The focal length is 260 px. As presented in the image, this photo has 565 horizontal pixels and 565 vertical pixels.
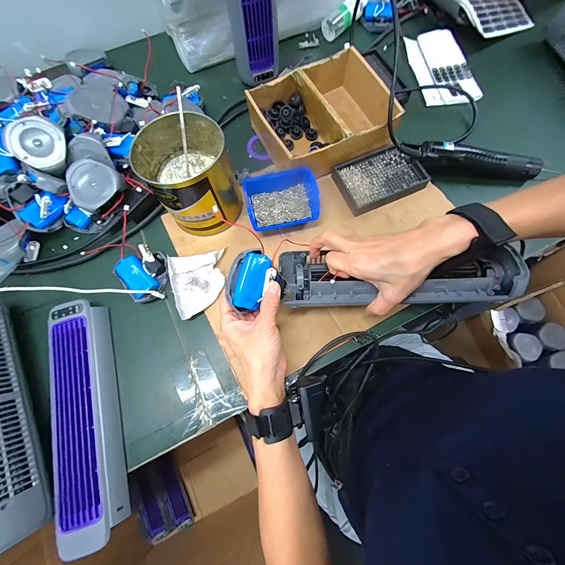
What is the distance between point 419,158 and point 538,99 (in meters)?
0.343

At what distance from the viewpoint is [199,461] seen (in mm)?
938

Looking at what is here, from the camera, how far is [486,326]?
0.586 metres

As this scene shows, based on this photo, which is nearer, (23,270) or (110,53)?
(23,270)

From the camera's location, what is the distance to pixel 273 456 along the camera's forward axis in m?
0.279

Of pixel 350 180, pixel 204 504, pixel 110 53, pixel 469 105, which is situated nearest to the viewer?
pixel 350 180

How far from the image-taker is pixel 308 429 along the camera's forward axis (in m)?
0.316

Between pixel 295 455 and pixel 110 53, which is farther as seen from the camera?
pixel 110 53

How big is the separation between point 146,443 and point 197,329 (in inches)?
6.18

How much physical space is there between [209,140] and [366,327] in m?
0.362

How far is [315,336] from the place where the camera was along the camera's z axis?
1.244ft

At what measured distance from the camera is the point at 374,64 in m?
0.520

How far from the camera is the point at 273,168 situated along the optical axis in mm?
468

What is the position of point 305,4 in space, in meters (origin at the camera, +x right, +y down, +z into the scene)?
(0.048, -0.573, 0.542)

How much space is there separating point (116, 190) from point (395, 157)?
0.464 m

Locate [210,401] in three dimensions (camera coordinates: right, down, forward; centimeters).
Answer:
(-9.8, 16.2, 35.8)

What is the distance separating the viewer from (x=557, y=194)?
0.243m

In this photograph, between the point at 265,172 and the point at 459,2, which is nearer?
the point at 265,172

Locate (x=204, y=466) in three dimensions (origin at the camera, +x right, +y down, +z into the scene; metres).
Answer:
(-0.280, 0.658, 0.938)

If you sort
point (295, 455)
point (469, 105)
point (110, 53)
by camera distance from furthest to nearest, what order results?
1. point (110, 53)
2. point (469, 105)
3. point (295, 455)

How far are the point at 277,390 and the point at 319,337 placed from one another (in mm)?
108

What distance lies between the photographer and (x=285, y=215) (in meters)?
0.426
